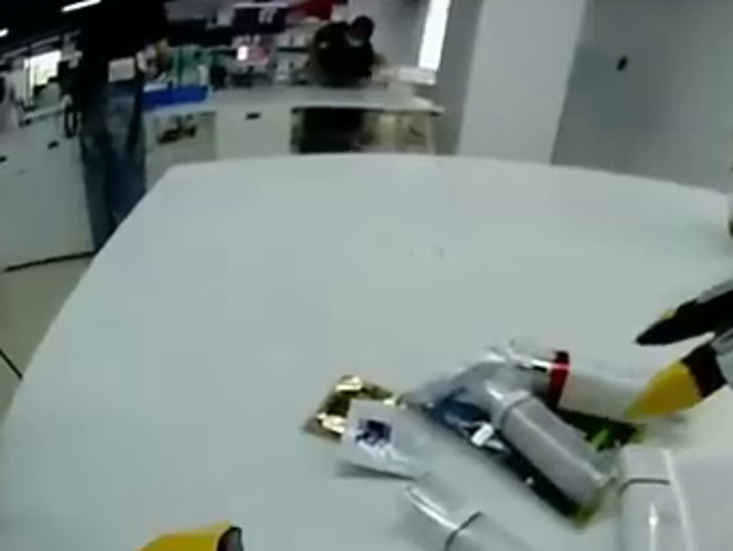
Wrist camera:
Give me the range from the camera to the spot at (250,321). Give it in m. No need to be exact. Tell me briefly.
Roughly 0.43 m.
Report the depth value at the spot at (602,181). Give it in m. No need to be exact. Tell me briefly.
About 1.09 m from the camera.
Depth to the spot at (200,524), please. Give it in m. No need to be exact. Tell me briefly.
Depth: 0.23 m.
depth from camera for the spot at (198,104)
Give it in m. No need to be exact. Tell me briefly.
I'd estimate 2.33 m.
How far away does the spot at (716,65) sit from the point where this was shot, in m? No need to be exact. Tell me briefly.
The camera is 1.91 m from the spot at (716,65).
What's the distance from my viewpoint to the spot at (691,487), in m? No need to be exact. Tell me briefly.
0.24 m or so.
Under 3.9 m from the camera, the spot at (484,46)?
Yes
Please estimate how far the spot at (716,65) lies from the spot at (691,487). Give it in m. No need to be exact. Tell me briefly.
Straight line: 2.84 m.
